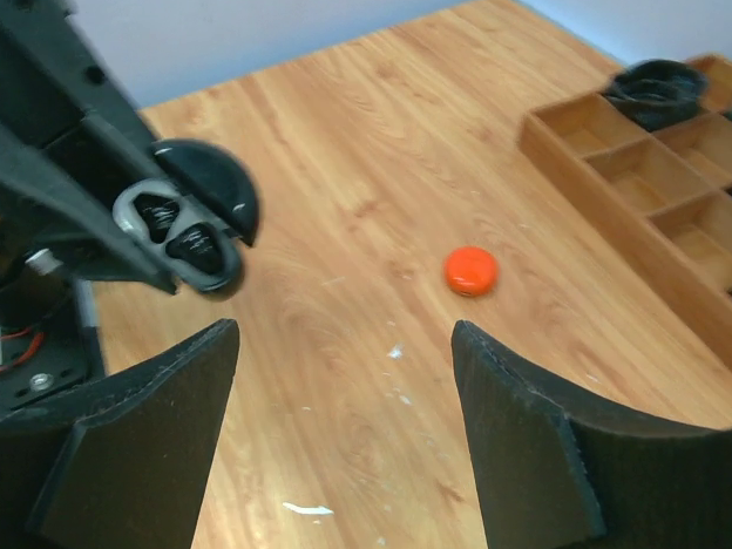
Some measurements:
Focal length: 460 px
The 3D distance between the spot at (345, 506) and the spot at (642, 358) comes to 26.5 cm.
The spot at (85, 391) has a depth from the camera of 8.9 cm.
The image puts the spot at (49, 215) at a depth of 17.2 cm.
Measured point to point, the spot at (85, 391) and the spot at (224, 515) are 27.9 cm apart.
